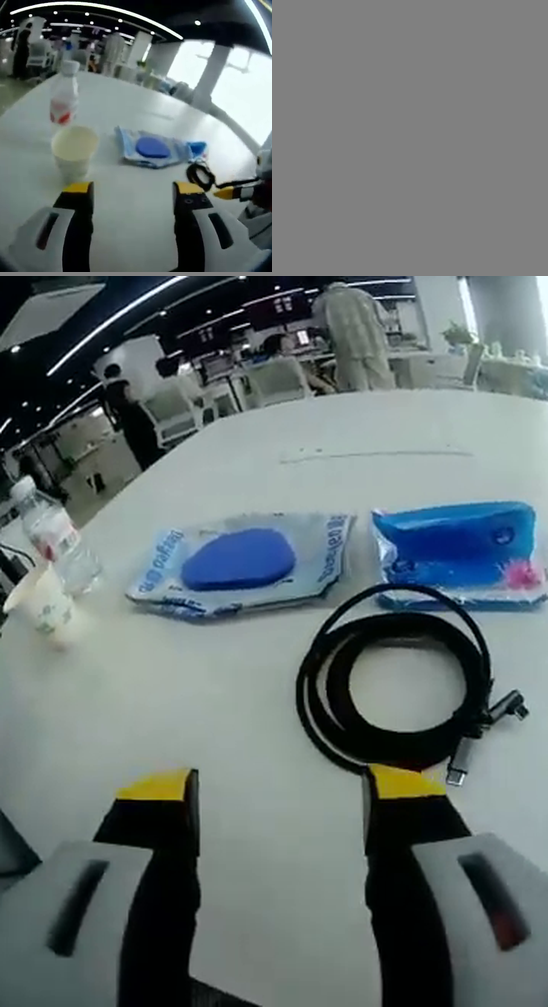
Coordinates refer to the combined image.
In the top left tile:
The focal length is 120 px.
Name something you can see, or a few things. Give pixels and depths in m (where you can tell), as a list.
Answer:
- bench (132, 170): 0.256 m
- water bottle (64, 98)

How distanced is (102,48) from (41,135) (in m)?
2.626

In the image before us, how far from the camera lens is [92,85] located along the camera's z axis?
23.79 inches

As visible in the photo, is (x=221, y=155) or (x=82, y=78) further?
(x=82, y=78)

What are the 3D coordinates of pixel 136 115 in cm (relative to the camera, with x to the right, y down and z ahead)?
(0.1, -8.2, 48.9)

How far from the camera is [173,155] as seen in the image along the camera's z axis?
13.66 inches

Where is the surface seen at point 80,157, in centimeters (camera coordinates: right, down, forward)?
(-7.1, 2.7, 14.0)

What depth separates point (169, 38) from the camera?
12.131ft

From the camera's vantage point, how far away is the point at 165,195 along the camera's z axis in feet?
0.756

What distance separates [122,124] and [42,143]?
252 millimetres

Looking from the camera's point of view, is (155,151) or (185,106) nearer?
(155,151)

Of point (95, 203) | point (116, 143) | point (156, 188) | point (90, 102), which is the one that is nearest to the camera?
point (95, 203)

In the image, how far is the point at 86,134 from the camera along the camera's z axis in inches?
6.89

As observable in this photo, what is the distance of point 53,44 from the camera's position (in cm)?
189.4

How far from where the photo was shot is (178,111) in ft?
2.737

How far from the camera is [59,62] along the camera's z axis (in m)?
2.340

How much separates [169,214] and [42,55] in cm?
290.5

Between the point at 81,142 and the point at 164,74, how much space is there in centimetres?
480.2
